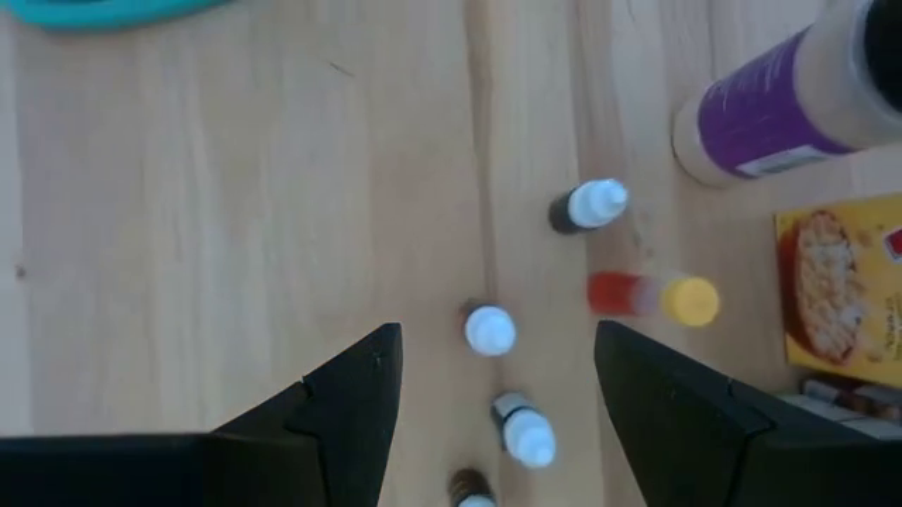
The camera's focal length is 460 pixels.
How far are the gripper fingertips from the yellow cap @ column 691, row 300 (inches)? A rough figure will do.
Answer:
3 in
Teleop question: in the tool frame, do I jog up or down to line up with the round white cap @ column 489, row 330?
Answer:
down
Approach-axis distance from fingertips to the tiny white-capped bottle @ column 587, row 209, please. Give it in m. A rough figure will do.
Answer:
0.07 m
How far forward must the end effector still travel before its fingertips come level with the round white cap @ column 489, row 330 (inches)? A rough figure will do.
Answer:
2 in
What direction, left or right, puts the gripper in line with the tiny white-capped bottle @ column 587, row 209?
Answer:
right
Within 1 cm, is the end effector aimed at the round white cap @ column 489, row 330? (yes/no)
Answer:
no
